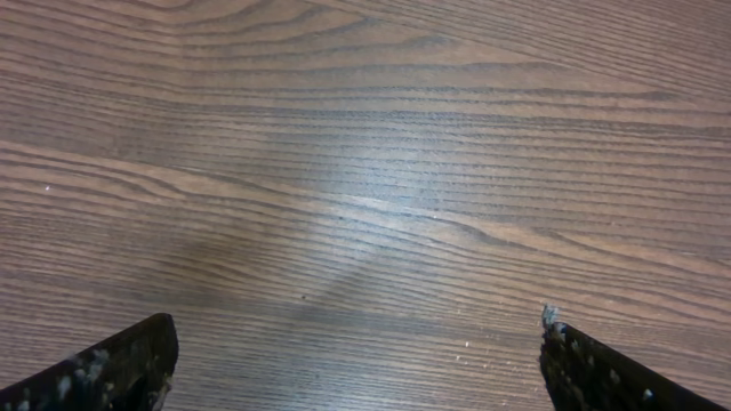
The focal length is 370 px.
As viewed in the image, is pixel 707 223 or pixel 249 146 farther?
pixel 707 223

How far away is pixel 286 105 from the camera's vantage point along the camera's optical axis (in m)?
0.237

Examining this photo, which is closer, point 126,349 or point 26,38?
point 126,349

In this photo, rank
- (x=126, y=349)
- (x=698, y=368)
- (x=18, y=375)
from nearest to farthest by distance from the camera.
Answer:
1. (x=126, y=349)
2. (x=18, y=375)
3. (x=698, y=368)

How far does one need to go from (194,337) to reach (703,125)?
39.6cm

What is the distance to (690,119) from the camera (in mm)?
283

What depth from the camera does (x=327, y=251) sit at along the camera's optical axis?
0.776ft

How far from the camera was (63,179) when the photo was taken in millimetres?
215

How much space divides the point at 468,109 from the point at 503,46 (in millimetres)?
54

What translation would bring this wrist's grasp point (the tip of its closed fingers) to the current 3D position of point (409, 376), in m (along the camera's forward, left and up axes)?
(0.146, -0.029, -0.077)

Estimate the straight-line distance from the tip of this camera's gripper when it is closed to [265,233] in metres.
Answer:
0.150

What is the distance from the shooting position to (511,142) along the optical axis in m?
0.260

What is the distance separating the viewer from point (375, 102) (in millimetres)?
246

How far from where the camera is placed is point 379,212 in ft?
0.797

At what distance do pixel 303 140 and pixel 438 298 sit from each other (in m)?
0.136

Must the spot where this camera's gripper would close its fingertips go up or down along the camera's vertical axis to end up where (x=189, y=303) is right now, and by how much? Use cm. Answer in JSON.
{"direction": "down", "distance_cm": 2.5}

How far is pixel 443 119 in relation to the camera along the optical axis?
25.3cm

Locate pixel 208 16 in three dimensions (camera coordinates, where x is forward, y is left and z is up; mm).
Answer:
(233, 100, 120)

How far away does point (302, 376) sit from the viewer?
0.756 ft

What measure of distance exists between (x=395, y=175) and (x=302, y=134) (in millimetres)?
66

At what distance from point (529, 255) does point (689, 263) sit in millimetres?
132

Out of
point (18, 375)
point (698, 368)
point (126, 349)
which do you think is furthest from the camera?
point (698, 368)

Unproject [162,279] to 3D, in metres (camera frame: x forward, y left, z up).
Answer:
(0.221, 0.122, -0.044)

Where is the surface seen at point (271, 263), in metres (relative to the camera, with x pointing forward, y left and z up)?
(0.231, 0.059, -0.035)

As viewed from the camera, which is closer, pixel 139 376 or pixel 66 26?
pixel 139 376

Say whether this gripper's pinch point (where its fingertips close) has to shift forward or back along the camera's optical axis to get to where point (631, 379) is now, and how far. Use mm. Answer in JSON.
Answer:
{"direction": "back", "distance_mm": 29}

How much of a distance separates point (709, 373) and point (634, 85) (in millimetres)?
223
